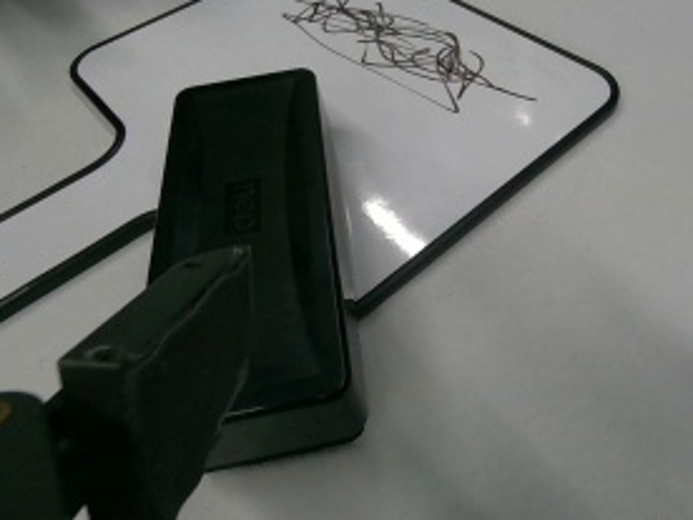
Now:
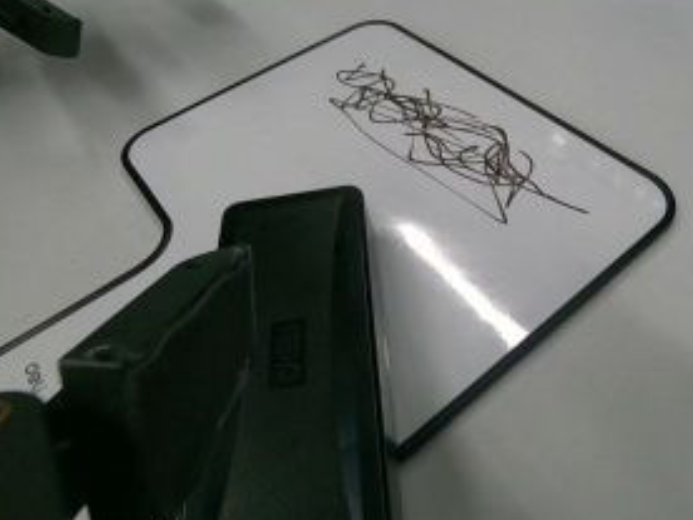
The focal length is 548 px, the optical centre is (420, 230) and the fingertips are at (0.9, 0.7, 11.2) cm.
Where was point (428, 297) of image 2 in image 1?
[383, 175]
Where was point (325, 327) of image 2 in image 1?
[280, 184]
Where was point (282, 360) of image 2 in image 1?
[238, 212]
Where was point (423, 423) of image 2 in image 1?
[380, 280]
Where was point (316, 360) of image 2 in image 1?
[271, 212]
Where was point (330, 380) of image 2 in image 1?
[285, 227]
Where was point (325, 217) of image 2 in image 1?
[277, 94]
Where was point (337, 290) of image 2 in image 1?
[290, 150]
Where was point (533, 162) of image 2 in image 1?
[483, 60]
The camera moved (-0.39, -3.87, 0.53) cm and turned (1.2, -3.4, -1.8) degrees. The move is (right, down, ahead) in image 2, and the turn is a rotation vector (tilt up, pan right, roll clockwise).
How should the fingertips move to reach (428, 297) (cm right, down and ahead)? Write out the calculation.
In image 1: (383, 175)
Lens distortion: small
Corrected for the turn = (383, 175) rotated by (-1.2, 3.4, 1.8) degrees = (417, 186)
Parallax in y = 186 − 297 = -111 px
Pixels from centre = 186 − 230 = -44 px
Depth = (focal length × move down − pixels from centre × move ahead) ÷ parallax = (548 × (-3.87) − (-44) × 0.53) ÷ (-111) = (-2120.76 − (-23.32)) ÷ (-111) = -2097.44 ÷ (-111) = 18.9 cm
Right of the camera = (x − centre x) × depth ÷ focal length = (428 − 420) × 18.9 ÷ 548 = 0.3 cm
Down from the camera = (y − centre y) × depth ÷ focal length = (297 − 230) × 18.9 ÷ 548 = 2.3 cm
Offset = (right, down, depth) − fingertips = (0.3, 2.3, 18.9) − (0.9, 0.7, 11.2) = (-0.6, 1.6, 7.7) cm
Between the fingers? no
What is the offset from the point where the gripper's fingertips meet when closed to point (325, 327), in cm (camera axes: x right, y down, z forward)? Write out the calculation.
In image 1: (280, 184)
Lens distortion: small
Corrected for the turn = (280, 184) rotated by (-1.2, 3.4, 1.8) degrees = (316, 192)
Parallax in y = 192 − 327 = -135 px
Pixels from centre = 192 − 230 = -38 px
Depth = (focal length × move down − pixels from centre × move ahead) ÷ parallax = (548 × (-3.87) − (-38) × 0.53) ÷ (-135) = (-2120.76 − (-20.14)) ÷ (-135) = -2100.62 ÷ (-135) = 15.6 cm
Right of the camera = (x − centre x) × depth ÷ focal length = (325 − 420) × 15.6 ÷ 548 = -2.7 cm
Down from the camera = (y − centre y) × depth ÷ focal length = (327 − 230) × 15.6 ÷ 548 = 2.8 cm
Offset = (right, down, depth) − fingertips = (-2.7, 2.8, 15.6) − (0.9, 0.7, 11.2) = (-3.6, 2.1, 4.4) cm
Between the fingers? no
